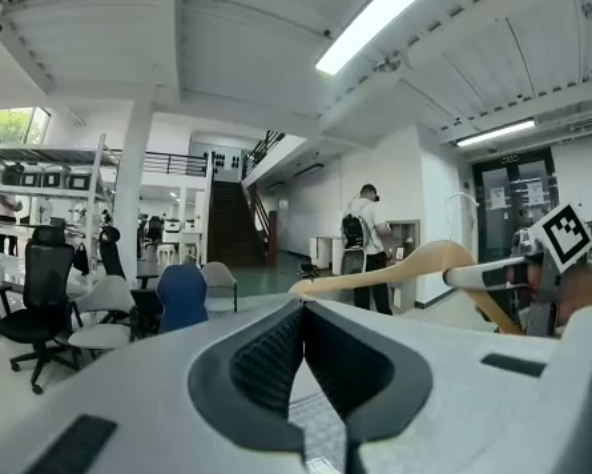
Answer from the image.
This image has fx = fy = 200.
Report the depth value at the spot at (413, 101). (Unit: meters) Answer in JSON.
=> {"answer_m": 2.05}
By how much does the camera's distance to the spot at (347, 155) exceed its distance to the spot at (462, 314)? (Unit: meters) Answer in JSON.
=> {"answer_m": 1.61}
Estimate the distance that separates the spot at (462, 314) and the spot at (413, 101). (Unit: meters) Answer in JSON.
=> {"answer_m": 2.96}
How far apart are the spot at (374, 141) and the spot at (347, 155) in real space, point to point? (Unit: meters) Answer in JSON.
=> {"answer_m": 0.72}
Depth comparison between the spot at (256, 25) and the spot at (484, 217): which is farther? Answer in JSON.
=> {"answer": "spot at (484, 217)"}
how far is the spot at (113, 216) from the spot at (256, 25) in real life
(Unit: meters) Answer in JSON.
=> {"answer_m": 2.34}
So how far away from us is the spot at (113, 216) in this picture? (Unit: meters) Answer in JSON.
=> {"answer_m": 1.73}
